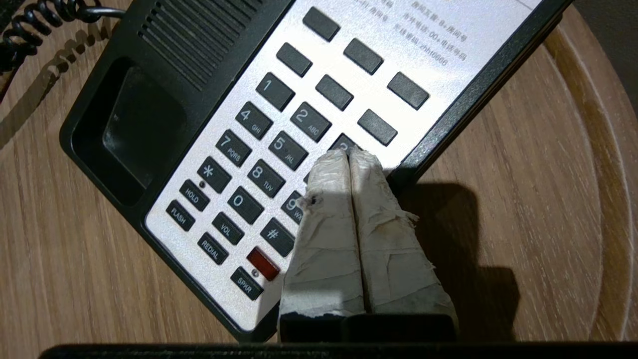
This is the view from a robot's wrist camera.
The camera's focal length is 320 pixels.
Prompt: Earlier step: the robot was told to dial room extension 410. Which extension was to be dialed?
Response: Extension 410

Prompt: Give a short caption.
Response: Gripper reaching over a phone keypad

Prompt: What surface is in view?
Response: It's a wooden tabletop with a light brown grain.

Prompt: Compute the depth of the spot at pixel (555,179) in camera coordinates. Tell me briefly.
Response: The spot at pixel (555,179) sits about 14.5 cm away.

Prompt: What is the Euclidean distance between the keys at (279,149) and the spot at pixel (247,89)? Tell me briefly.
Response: Roughly 3.0 cm in a straight line.

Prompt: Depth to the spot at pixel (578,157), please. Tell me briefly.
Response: Roughly 14.3 cm from the viewpoint.

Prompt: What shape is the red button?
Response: It's a small rectangle.

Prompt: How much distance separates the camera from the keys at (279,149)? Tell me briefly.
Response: Estimated at 13.6 cm.

